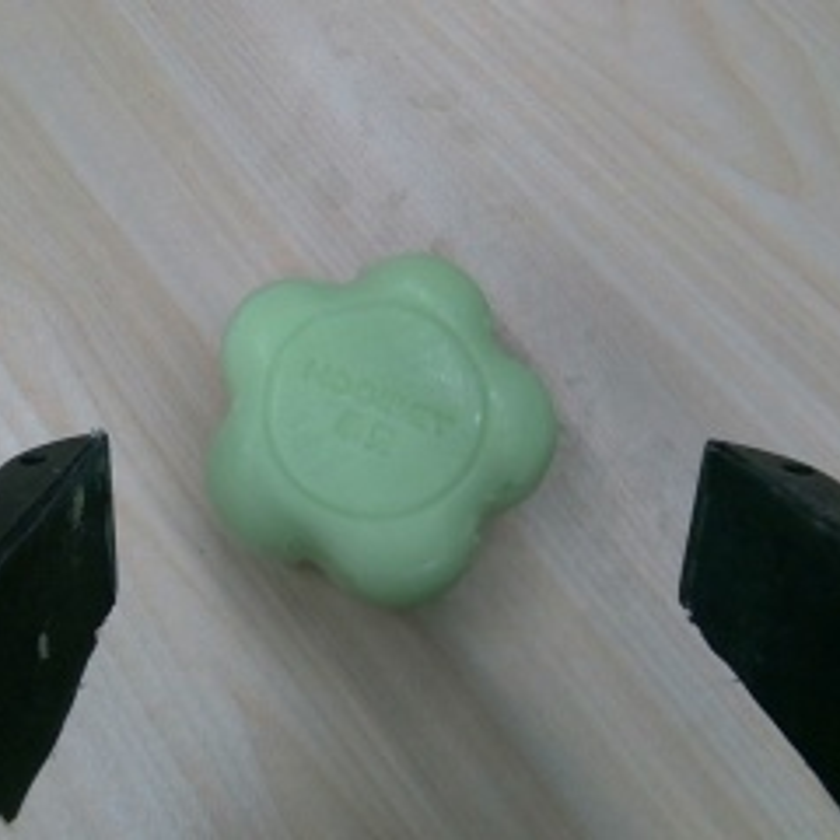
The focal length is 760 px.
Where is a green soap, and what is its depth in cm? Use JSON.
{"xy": [390, 428], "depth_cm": 13.1}
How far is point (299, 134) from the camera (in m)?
0.18
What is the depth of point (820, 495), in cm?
7.9
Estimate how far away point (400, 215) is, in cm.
17.8
